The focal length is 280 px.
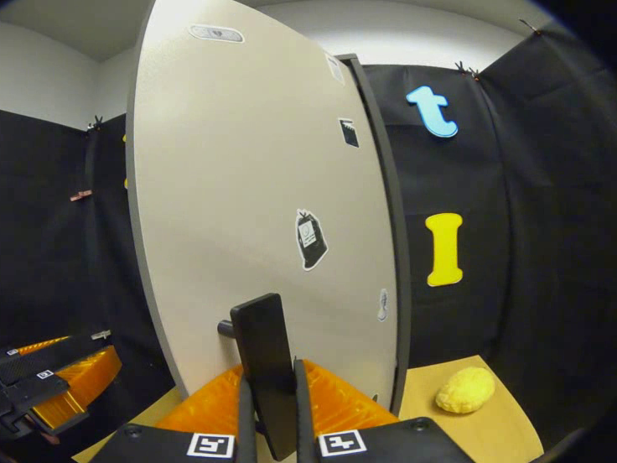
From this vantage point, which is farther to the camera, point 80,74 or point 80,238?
point 80,74

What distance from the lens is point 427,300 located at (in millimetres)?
266

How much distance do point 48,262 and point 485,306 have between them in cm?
62.2

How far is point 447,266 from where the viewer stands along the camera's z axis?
0.263m

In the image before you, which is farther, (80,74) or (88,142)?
(80,74)

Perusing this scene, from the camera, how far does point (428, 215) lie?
264mm

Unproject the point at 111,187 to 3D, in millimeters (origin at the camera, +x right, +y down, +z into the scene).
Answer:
(-300, -82, 330)

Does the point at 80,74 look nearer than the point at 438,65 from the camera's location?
No

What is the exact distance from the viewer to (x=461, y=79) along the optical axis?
0.865ft

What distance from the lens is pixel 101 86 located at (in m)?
0.539

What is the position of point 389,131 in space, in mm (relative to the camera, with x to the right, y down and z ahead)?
(91, -123, 266)

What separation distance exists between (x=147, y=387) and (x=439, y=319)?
48.7cm

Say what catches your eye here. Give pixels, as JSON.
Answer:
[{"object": "dark door handle", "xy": [264, 361]}, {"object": "wooden tabletop", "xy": [488, 436]}]

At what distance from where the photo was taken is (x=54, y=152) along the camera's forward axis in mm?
286

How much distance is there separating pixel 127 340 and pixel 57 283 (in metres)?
0.162

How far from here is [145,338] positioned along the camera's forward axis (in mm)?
342

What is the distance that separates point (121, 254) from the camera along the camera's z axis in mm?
333

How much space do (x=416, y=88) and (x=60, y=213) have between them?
56.6 centimetres
